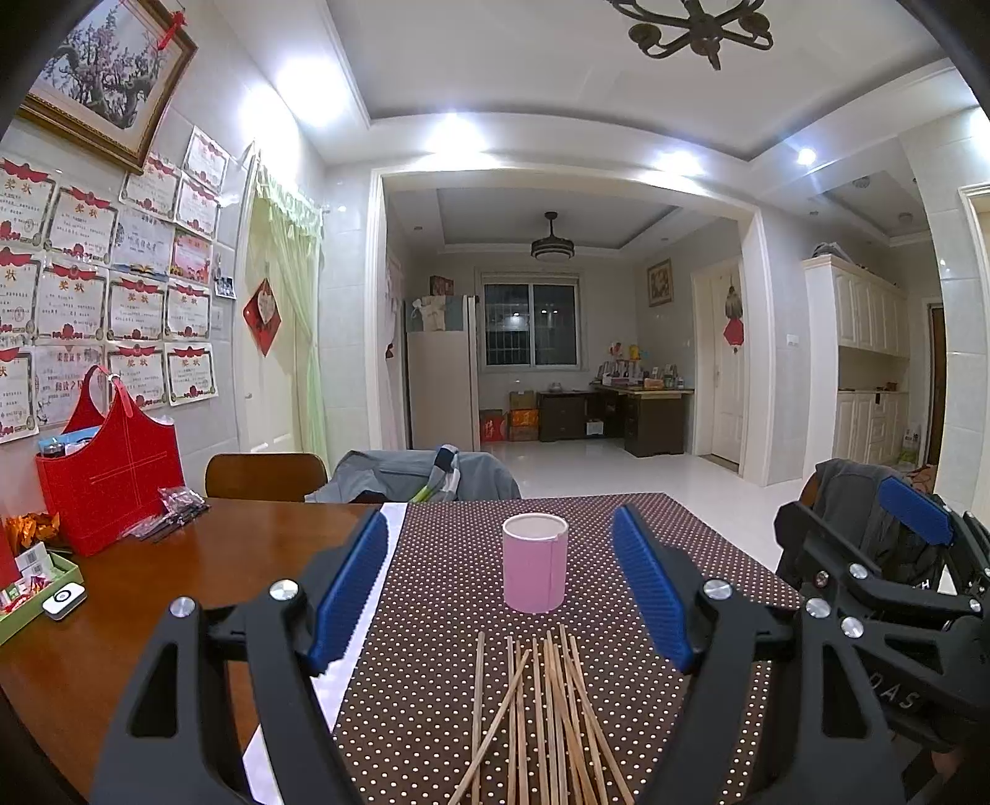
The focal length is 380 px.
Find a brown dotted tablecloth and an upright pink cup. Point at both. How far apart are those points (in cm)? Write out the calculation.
Brown dotted tablecloth: at (447, 556), depth ≈ 57.6 cm
Upright pink cup: at (535, 564), depth ≈ 41.4 cm
Gap across the image ≈ 13.6 cm
Depth gap = 57.6 − 41.4 = 16.2 cm
Distance = √(gap across the image² + depth gap²) = √(13.6² + 16.2²) = 21.2 cm
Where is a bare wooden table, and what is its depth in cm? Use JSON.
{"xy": [203, 570], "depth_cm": 44.5}
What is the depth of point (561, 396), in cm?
480.5
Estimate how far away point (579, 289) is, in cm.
492.9
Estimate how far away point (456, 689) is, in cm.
29.6
